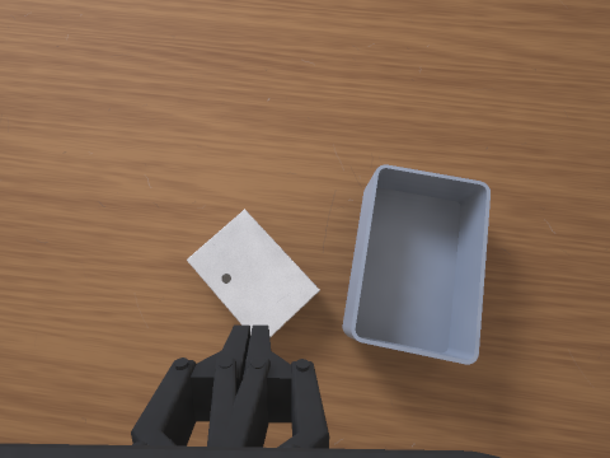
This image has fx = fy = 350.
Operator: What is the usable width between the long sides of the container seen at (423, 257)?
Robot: 0.064 m.
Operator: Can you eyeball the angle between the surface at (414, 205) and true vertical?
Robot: 90°.
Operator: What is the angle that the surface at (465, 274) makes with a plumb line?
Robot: 0°.
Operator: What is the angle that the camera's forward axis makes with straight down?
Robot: 13°.
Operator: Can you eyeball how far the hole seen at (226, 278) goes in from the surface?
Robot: 0.006 m.
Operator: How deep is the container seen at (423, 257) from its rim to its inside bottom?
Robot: 0.032 m.
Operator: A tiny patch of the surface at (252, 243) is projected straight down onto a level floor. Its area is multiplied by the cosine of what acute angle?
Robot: 0°.
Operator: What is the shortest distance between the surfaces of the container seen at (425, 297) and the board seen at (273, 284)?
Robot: 0.019 m.
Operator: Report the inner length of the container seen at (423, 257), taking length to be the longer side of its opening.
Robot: 0.100 m.
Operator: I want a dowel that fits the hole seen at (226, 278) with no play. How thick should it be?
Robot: 0.006 m.
